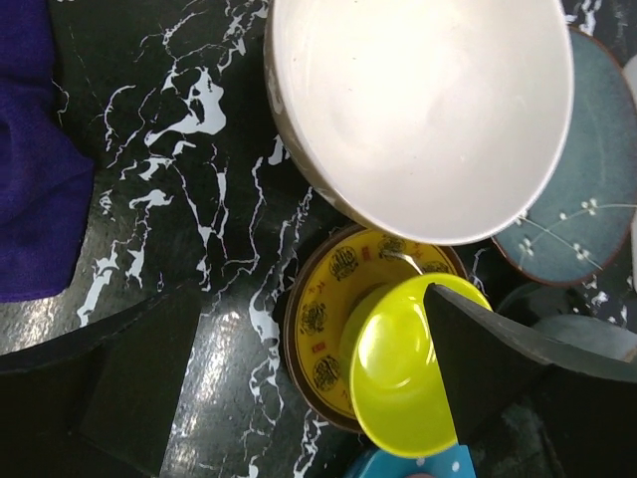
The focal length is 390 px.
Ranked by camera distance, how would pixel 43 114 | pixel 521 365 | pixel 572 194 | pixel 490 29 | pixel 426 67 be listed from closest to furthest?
pixel 521 365
pixel 43 114
pixel 490 29
pixel 426 67
pixel 572 194

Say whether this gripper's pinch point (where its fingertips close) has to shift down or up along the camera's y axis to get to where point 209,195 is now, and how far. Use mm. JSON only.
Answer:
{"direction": "up", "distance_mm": 48}

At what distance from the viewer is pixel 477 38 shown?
0.24m

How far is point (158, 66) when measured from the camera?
0.730ft

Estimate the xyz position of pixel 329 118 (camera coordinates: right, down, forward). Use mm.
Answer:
(6, -79, 245)

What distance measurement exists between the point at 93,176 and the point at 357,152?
15.9 cm

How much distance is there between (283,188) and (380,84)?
9.8cm

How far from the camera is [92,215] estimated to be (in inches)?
8.35

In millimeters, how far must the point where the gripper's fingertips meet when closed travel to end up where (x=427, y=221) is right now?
97

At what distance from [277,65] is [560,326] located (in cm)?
27.7

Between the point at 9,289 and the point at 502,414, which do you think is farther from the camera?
the point at 9,289

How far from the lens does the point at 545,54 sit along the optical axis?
230 mm

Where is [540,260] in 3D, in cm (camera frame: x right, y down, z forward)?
(18.4, 1.5, 32.0)

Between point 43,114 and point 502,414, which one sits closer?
point 502,414

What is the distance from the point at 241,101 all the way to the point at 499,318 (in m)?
0.20

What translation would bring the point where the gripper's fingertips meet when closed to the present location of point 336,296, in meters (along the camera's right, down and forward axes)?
(0.013, 0.017, 0.118)

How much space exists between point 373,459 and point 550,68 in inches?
10.83

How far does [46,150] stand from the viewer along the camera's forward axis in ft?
0.56

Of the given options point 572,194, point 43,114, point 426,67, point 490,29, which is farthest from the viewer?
point 572,194

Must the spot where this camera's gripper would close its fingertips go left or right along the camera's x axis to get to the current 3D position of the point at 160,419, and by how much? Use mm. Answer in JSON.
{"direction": "left", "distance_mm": 44}

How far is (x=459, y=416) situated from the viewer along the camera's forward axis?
116 mm

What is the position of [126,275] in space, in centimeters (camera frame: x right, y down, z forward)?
(-11.0, 1.9, 22.0)

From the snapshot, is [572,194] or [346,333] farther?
[572,194]

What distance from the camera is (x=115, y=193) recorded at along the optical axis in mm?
216

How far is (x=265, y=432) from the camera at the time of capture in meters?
0.26

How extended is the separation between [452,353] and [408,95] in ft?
0.66

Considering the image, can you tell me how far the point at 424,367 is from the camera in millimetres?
281
